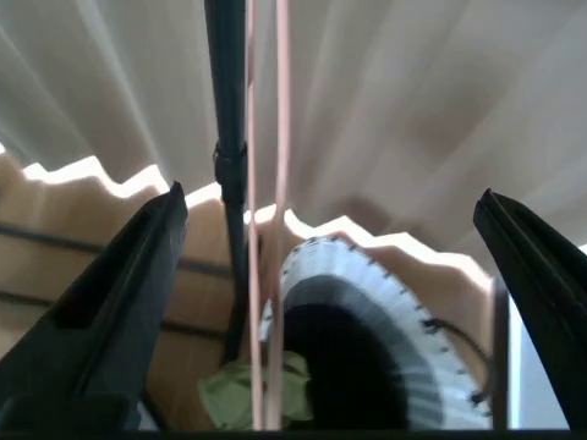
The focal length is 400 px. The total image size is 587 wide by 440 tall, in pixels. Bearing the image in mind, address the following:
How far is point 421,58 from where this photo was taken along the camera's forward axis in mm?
587

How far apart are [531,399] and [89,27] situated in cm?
117.9

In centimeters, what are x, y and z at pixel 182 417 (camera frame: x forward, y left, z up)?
(93.8, 26.0, -46.4)

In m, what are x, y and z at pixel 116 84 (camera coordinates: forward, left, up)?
(0.722, 0.318, 0.243)

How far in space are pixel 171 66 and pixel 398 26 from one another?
14.17 inches

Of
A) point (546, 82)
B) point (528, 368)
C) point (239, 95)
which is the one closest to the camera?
point (239, 95)

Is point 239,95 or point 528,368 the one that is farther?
point 528,368

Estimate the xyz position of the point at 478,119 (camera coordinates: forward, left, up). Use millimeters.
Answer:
(716, -337, 184)

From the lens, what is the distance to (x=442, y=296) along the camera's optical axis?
44.50 inches

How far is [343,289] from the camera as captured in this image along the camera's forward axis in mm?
795

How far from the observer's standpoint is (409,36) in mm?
553

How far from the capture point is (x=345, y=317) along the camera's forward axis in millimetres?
809

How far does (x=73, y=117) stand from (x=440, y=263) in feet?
3.265

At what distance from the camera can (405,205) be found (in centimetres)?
106.7

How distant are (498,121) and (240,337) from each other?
0.737 m

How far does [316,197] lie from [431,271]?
40.5 centimetres

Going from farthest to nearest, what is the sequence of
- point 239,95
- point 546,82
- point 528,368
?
point 528,368 > point 546,82 > point 239,95

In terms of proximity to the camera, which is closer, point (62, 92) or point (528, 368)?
point (62, 92)

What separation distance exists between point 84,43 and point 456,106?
0.618 meters

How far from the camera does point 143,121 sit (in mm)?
831

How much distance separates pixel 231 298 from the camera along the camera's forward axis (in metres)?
1.026

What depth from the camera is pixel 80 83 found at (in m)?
0.700
